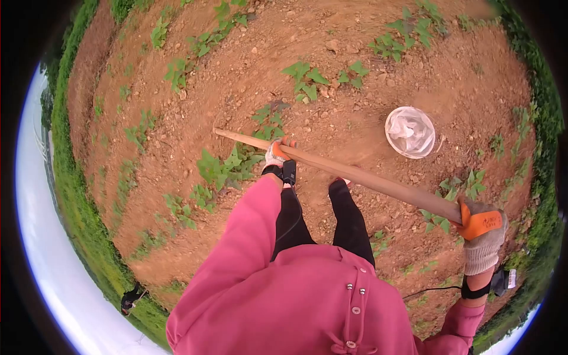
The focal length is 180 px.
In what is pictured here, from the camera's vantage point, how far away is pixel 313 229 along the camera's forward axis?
3.849ft

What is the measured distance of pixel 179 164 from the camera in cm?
131.6

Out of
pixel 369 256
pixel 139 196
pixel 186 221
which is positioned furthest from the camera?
pixel 139 196

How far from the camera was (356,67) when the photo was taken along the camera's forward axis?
0.713 m

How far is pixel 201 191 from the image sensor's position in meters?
1.083

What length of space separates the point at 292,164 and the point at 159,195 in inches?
66.28

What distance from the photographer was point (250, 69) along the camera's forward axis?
987 mm

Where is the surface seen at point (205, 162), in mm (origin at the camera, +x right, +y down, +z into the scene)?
(-485, -75, 921)

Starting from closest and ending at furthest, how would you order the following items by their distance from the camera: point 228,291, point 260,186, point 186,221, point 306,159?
point 228,291 → point 260,186 → point 306,159 → point 186,221

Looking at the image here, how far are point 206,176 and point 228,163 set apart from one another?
0.196m

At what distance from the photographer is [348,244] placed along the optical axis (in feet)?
1.991

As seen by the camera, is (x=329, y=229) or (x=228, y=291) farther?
(x=329, y=229)

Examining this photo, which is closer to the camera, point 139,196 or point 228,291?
point 228,291

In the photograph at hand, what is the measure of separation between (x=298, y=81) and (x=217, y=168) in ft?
2.067

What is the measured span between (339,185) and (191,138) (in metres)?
1.102

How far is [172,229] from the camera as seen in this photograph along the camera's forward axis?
55.96 inches

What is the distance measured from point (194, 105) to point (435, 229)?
206.6cm

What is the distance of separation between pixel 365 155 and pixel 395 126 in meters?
0.319

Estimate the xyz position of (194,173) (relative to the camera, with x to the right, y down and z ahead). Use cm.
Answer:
(-77.3, -1.9, 128.0)

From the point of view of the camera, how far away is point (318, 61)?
2.752 feet

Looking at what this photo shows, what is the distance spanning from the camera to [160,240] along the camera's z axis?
153.2 centimetres

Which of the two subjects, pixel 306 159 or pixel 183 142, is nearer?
pixel 306 159

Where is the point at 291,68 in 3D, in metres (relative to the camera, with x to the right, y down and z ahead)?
(-0.011, -0.536, 0.798)
